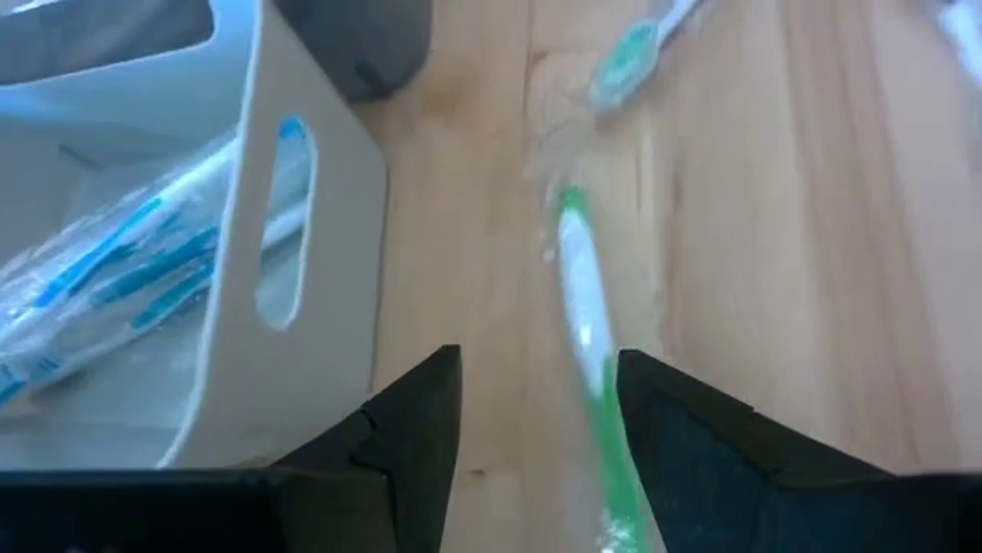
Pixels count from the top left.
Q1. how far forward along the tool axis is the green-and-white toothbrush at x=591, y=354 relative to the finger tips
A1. 4.6 centimeters along the approach axis.

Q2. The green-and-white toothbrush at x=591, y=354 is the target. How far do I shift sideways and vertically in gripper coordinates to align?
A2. Move 2.1 centimeters right and 2.1 centimeters down.

